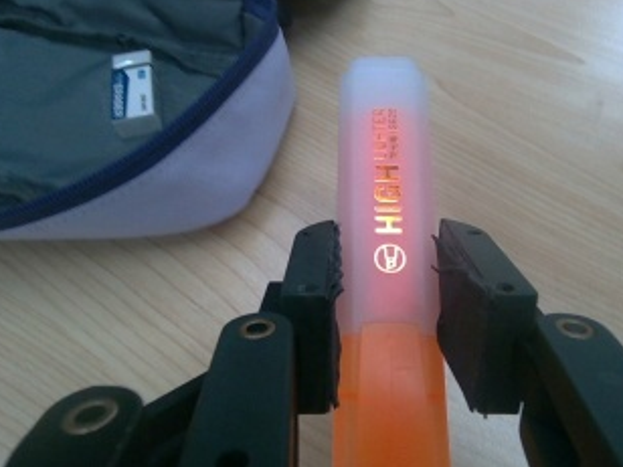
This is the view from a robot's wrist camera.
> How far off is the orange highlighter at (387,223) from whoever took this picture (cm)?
I'd estimate 9.2 cm.
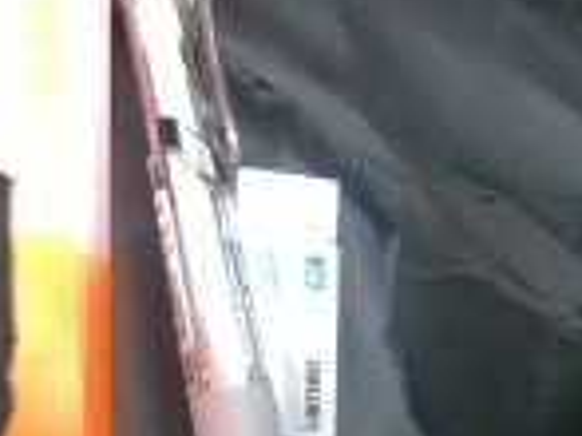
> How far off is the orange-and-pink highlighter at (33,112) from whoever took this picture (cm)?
I'd estimate 12.6 cm.
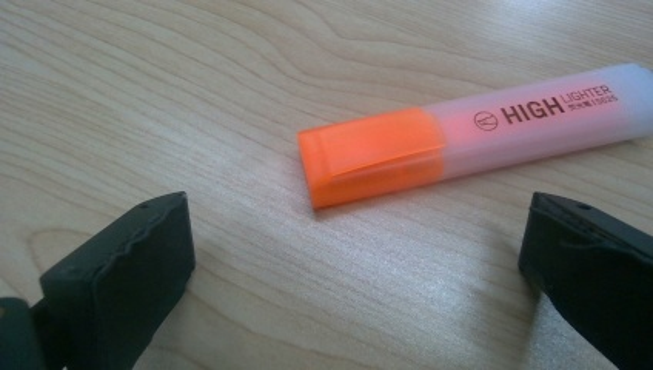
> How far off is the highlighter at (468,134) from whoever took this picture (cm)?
I'd estimate 9.9 cm.
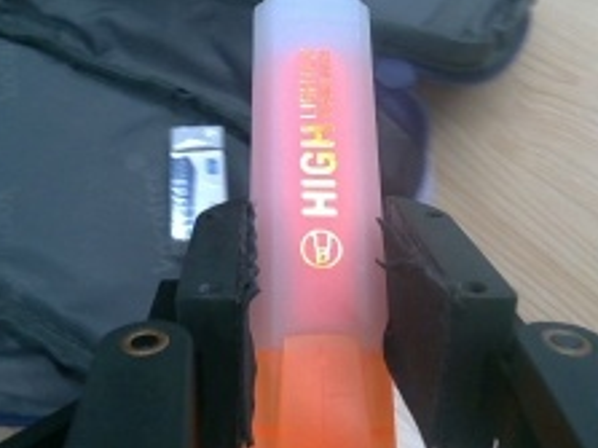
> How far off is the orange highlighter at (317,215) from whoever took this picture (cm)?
I'd estimate 9.5 cm.
